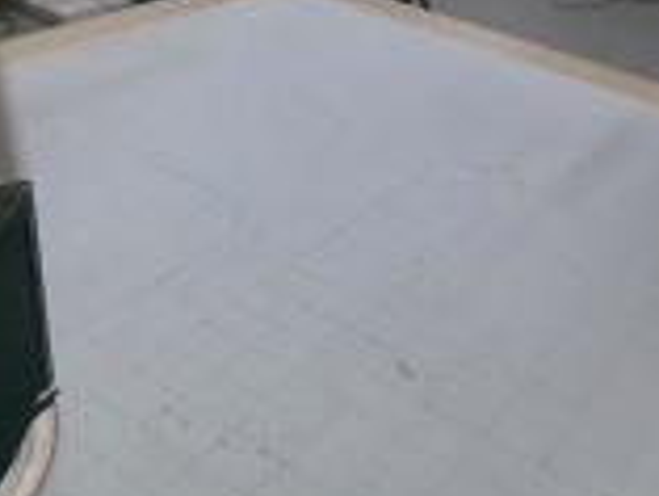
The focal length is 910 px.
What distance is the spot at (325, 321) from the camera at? 15.3 in
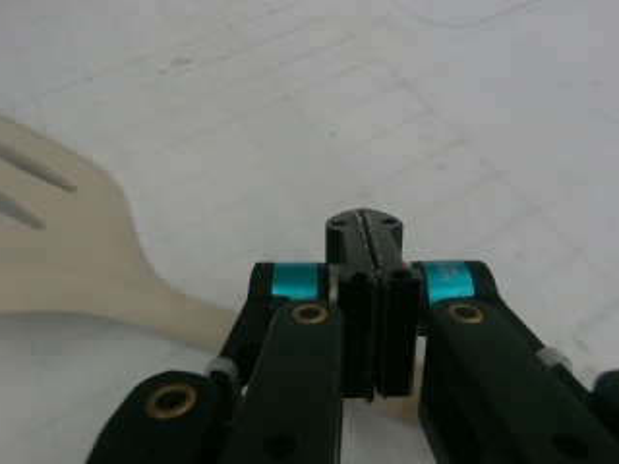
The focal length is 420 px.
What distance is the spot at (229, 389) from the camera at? 2.5 in
